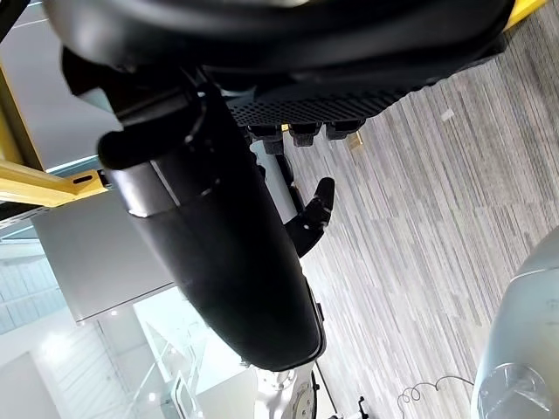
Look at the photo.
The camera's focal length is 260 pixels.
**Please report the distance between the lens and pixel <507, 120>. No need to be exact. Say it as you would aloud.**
Fifty-nine centimetres

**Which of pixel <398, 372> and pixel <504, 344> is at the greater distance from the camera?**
Pixel <398, 372>

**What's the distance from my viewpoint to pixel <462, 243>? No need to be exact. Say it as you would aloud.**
Eighty-three centimetres

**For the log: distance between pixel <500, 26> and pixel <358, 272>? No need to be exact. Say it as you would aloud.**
One hundred sixty-seven centimetres

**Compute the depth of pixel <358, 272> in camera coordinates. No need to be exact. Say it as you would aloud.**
One hundred sixty-one centimetres

